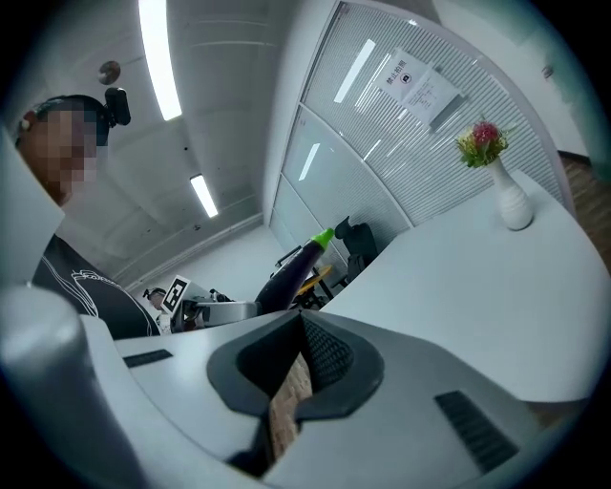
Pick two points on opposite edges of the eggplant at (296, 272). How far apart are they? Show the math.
True size: about 3.0 cm
Endpoints: (285, 264), (305, 278)
Size in pixels = sqrt((305 - 285)^2 + (278 - 264)^2) = 24 px
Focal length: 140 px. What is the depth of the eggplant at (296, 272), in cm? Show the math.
Distance from the camera = focal length * true size / size in pixels = 140 * 3.0 / 24 = 17.5 cm
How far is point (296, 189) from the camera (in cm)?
225.4
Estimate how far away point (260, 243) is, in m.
4.374
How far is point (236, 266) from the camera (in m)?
3.963
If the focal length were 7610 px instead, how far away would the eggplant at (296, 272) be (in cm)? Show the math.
Distance from the camera = focal length * true size / size in pixels = 7610 * 3.0 / 24 = 951.2 cm
